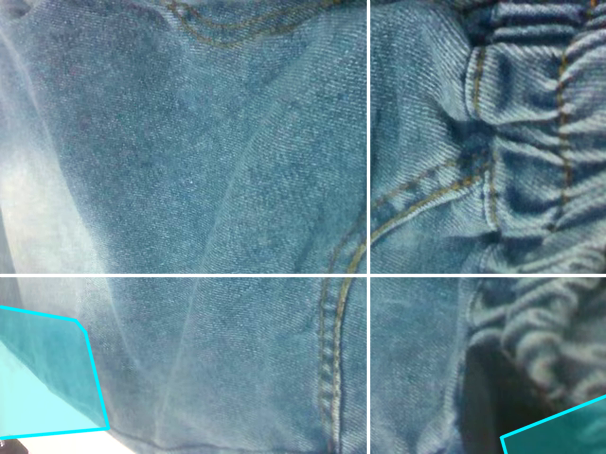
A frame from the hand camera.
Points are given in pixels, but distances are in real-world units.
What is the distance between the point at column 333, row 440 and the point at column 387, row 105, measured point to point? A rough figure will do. ~114 millimeters
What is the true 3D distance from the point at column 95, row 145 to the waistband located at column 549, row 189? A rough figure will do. ~205 millimeters
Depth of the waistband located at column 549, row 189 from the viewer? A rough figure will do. ~131 millimeters
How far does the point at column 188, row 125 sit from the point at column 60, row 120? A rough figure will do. ~87 millimeters
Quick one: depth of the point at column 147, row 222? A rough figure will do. ~257 millimeters
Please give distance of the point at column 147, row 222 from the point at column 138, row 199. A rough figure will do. ~11 millimeters
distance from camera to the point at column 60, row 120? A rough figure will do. ~281 millimeters
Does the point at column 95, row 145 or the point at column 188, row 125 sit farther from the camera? The point at column 95, row 145
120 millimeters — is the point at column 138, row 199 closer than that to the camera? Nope
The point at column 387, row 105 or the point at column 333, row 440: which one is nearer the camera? The point at column 387, row 105
